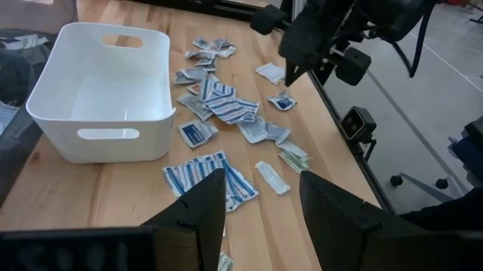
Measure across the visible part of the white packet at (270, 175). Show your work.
Actual span: about 5.6 cm
Opposite edges: (258, 162), (285, 192)
Span in pixels = sqrt((285 - 258)^2 + (192 - 162)^2) = 40 px
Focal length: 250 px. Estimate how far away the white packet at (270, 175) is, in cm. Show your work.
Depth = focal length * actual span / span in pixels = 250 * 5.6 / 40 = 35.0 cm
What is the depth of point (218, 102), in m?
0.402
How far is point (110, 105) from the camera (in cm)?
35.7
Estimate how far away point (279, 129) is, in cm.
40.0
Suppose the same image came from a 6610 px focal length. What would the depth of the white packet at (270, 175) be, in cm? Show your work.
Depth = focal length * actual span / span in pixels = 6610 * 5.6 / 40 = 925.4 cm
